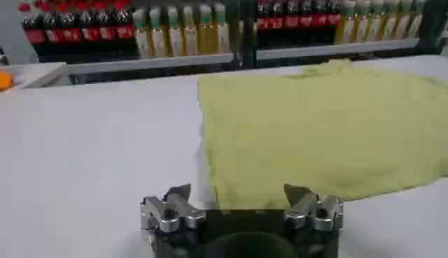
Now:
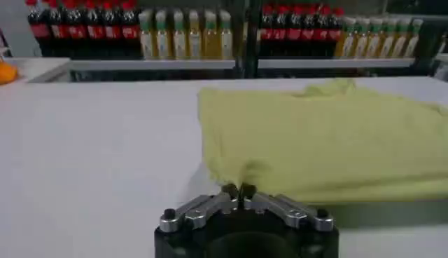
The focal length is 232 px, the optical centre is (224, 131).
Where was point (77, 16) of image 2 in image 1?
[71, 19]
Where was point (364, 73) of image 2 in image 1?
[367, 57]
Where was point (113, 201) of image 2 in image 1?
[110, 203]
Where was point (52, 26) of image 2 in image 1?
[47, 31]
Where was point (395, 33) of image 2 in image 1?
[398, 13]
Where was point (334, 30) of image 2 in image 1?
[334, 14]
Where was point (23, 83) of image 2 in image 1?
[19, 89]
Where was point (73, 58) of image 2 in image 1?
[69, 62]
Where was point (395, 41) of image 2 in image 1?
[397, 21]
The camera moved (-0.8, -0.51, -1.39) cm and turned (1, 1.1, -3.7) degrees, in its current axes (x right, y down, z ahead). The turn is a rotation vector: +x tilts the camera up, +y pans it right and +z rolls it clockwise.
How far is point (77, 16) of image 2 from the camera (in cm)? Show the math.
In image 1: (71, 19)
Lens distortion: small
Without the rotation = (71, 19) rotated by (-1, -1.1, 3.7) degrees = (73, 13)
Disparity in x = 73 - 77 = -4 px, too small to triangulate
Estimated depth ≈ 93.9 cm
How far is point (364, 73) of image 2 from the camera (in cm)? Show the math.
In image 1: (367, 57)
Lens distortion: small
Without the rotation = (367, 57) rotated by (-1, -1.1, 3.7) degrees = (364, 71)
Disparity in y = 71 - 73 = -2 px, too small to triangulate
Estimated depth ≈ 138.6 cm
